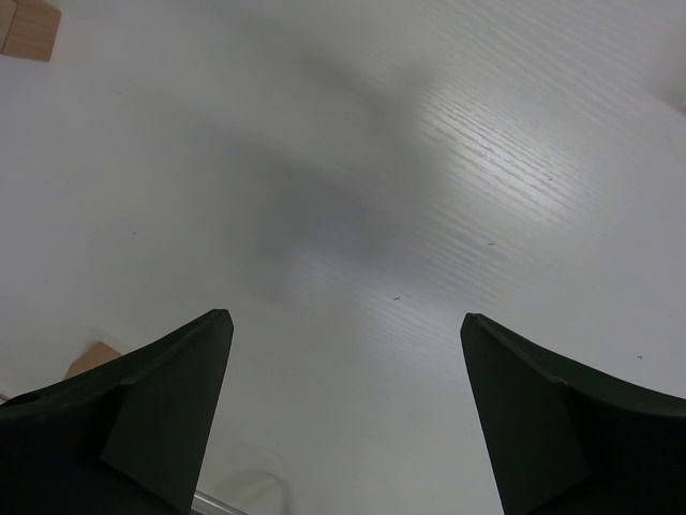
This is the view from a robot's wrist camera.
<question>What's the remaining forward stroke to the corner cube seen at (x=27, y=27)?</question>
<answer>0.160 m</answer>
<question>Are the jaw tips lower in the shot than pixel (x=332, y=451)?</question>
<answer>no</answer>
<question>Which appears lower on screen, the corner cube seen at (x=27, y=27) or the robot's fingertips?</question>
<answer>the robot's fingertips</answer>
